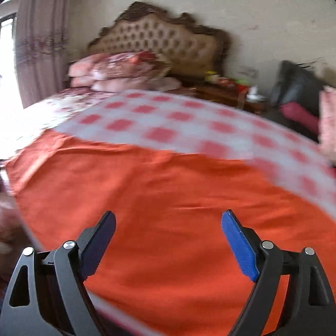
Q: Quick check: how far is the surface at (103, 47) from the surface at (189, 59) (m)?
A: 1.321 meters
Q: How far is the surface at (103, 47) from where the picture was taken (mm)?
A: 1593 millimeters
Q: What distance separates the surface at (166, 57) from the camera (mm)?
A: 1336 millimeters
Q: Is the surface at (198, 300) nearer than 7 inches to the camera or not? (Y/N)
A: Y
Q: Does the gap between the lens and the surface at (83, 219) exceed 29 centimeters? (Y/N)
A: N
